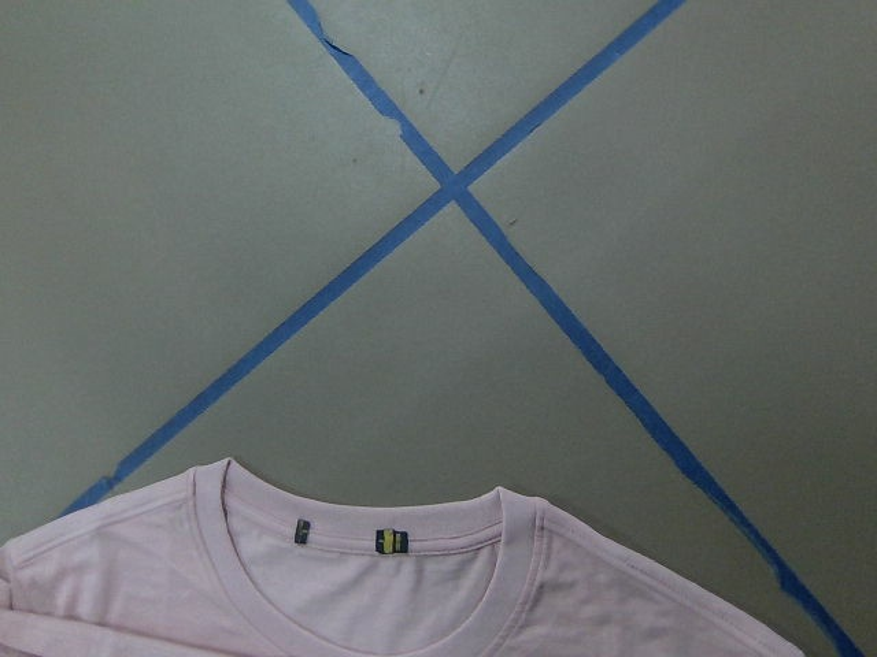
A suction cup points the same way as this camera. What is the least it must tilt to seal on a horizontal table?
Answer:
~14 deg
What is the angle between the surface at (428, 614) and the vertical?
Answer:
~89 deg
